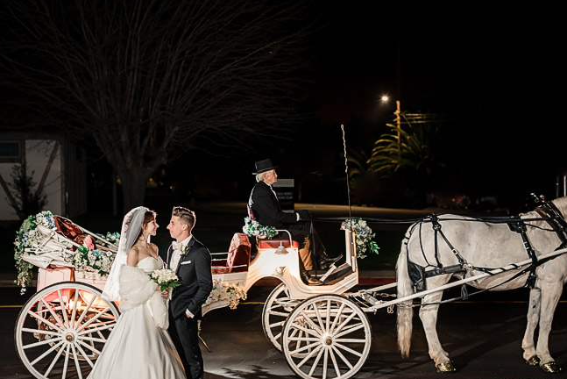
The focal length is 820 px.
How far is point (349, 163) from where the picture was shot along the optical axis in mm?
67264

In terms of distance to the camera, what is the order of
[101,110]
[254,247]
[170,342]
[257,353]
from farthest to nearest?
1. [101,110]
2. [254,247]
3. [257,353]
4. [170,342]

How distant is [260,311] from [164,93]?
13.3 m

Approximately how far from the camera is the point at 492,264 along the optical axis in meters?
9.27

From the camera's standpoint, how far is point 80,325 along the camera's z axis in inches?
323

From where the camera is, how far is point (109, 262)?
8.64 meters

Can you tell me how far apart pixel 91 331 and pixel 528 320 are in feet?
16.1

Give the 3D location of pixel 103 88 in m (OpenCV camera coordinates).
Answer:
(-5.36, -3.02, 24.47)

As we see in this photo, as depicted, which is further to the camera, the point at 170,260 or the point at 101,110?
the point at 101,110

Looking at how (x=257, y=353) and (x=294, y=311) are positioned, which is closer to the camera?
(x=294, y=311)

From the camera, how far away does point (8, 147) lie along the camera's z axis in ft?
113

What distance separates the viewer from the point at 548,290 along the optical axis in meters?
9.29

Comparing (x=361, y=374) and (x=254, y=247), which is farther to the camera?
(x=254, y=247)

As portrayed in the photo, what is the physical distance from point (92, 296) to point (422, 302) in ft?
11.9

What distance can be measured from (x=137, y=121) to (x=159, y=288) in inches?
736

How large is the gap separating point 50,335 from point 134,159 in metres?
17.5

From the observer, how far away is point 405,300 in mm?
8980

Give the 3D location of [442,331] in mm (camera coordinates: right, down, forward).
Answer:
(2295, 2038, 11812)

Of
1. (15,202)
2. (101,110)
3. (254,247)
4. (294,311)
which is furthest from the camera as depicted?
(15,202)

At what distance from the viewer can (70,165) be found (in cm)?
3681

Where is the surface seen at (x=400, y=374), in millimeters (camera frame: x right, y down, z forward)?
(1288, 2024, 8979)

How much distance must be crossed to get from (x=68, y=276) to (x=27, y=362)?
1.11m

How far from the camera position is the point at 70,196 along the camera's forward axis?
36739 millimetres
